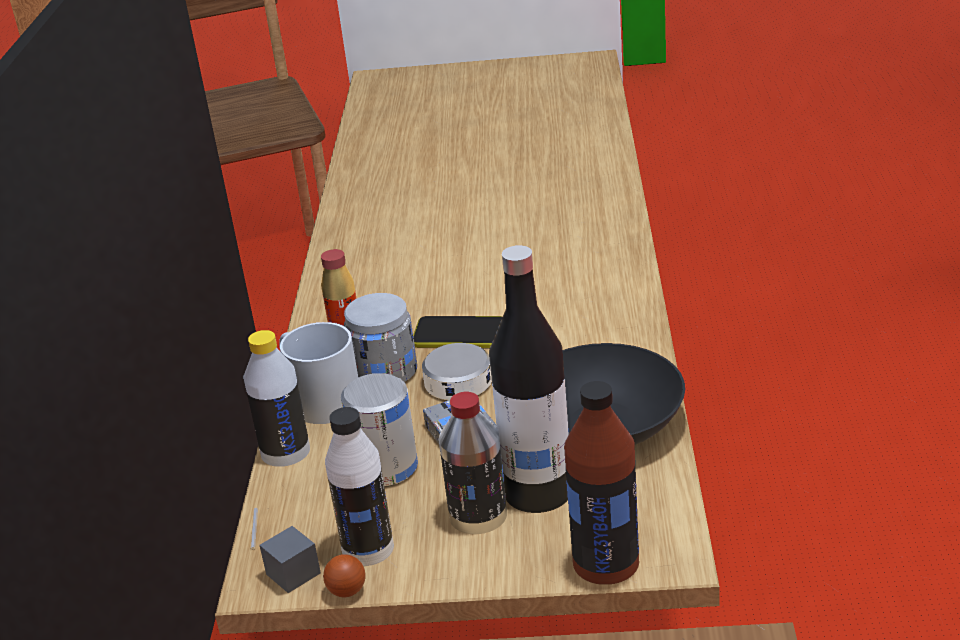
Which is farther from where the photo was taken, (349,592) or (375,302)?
(375,302)

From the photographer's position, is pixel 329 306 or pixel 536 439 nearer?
pixel 536 439

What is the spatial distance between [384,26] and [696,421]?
40.92 inches

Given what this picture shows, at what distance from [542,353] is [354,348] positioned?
1.214ft

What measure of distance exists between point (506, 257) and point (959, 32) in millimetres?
3698

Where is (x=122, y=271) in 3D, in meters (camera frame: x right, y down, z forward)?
(-0.553, -0.075, 2.100)

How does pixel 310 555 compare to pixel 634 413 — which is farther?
pixel 634 413

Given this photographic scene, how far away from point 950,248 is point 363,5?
1655 mm

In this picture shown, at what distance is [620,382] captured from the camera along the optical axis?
1633 mm

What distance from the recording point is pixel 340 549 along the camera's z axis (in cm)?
144.6

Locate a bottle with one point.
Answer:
(601,491)

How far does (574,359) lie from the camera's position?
1.642 m

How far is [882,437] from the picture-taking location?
2758 mm

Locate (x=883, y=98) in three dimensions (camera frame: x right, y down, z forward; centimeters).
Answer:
(123.6, -67.8, 416.0)

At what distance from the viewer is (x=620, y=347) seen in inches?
64.44

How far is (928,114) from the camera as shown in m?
4.033

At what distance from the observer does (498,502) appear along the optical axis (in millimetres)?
1439

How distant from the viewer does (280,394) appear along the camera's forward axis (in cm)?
153.0
